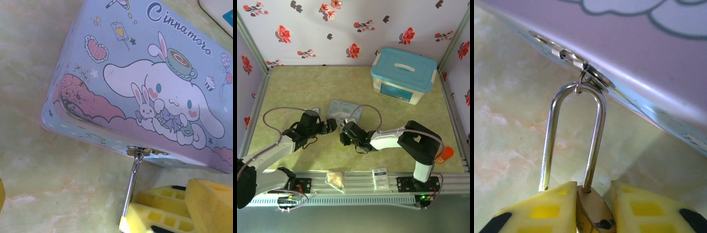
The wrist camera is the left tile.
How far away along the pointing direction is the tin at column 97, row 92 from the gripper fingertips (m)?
0.044m
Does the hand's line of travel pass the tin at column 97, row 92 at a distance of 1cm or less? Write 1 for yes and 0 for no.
0
